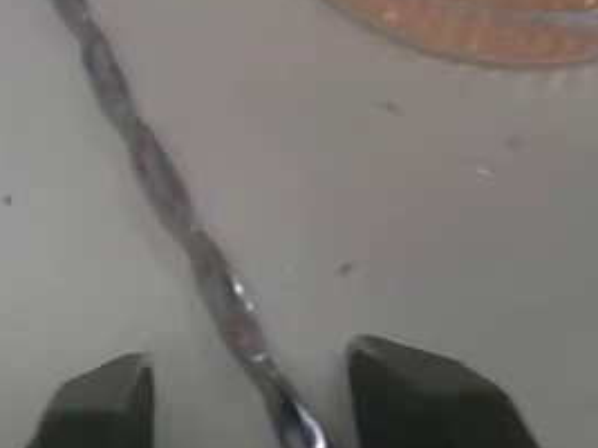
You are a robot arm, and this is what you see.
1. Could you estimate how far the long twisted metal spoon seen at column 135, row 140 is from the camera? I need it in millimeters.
It's about 118 mm away.
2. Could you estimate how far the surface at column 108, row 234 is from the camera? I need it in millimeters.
It's about 108 mm away.
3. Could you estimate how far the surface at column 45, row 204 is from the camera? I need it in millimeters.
It's about 110 mm away.
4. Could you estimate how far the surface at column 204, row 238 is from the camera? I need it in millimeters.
It's about 110 mm away.
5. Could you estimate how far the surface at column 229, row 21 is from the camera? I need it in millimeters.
It's about 134 mm away.
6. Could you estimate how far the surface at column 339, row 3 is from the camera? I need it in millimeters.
It's about 139 mm away.
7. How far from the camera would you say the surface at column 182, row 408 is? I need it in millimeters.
The depth is 96 mm.
